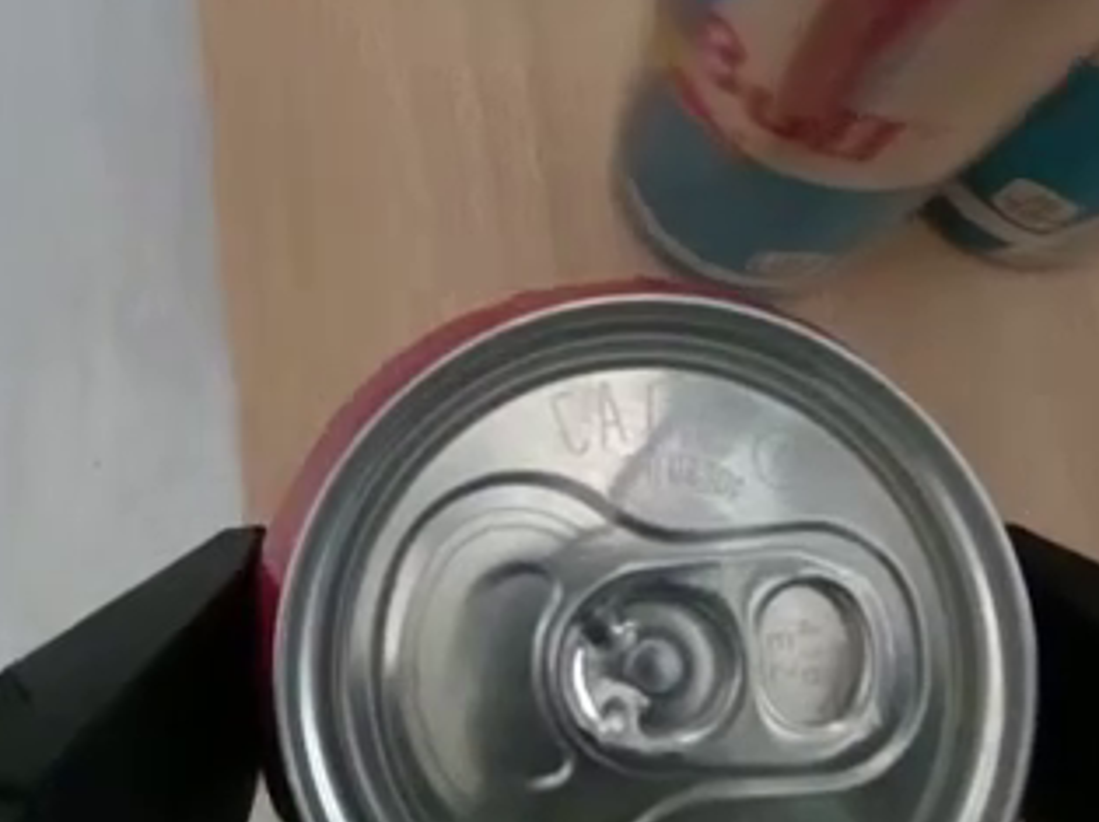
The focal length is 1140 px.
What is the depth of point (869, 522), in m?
0.092
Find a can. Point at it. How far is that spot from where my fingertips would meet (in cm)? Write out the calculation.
Where the fingertips would meet: pixel (627, 611), depth ≈ 10.9 cm
Can: pixel (649, 648), depth ≈ 8.9 cm
Forward = object depth - fingertip depth = 8.9 - 10.9 = -2.0 cm
Right of the fingertips ≈ 0.0 cm
Down from the fingertips ≈ 0.0 cm
Total distance = √(forward² + right² + down²) = √((-2.0)² + 0.0² + 0.0²) = 2.0 cm
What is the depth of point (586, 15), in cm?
21.9
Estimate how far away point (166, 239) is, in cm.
26.0
